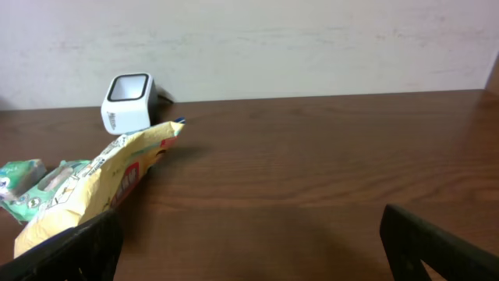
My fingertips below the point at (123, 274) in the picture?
No.
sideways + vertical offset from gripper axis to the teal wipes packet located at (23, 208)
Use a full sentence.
The in-plane displacement from the gripper axis to the teal wipes packet located at (23, 208) amounts to 10.3 inches left and 4.9 inches down.
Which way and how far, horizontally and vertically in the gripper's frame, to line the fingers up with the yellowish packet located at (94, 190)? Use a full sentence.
The in-plane displacement from the gripper axis to the yellowish packet located at (94, 190) amounts to 5.7 inches left and 2.8 inches down.
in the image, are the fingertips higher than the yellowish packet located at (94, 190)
No.
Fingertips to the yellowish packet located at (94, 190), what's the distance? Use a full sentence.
The distance separating the yellowish packet located at (94, 190) from the fingertips is 8.0 inches.
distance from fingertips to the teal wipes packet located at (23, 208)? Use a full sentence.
Measured at the fingertips, my distance to the teal wipes packet located at (23, 208) is 13.0 inches.
